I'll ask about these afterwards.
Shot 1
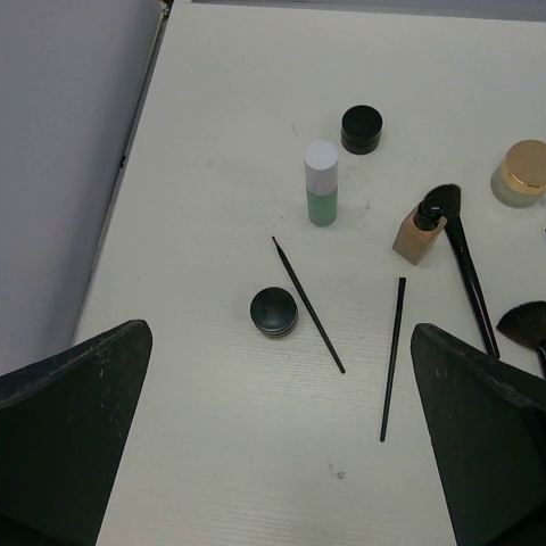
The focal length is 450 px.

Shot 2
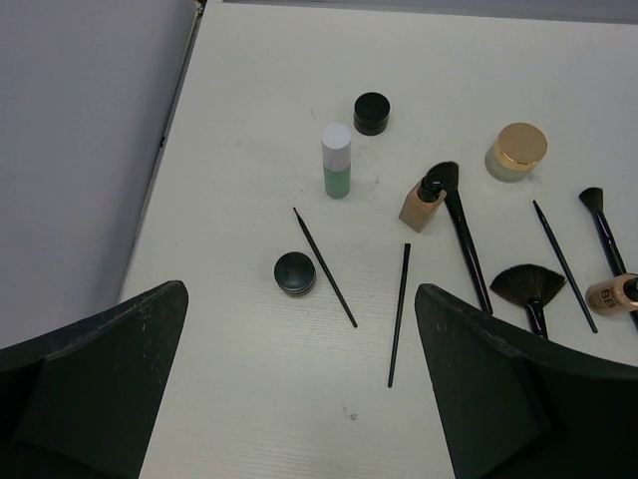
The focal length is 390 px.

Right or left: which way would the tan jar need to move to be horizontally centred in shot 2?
left
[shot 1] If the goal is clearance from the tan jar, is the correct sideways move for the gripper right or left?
left
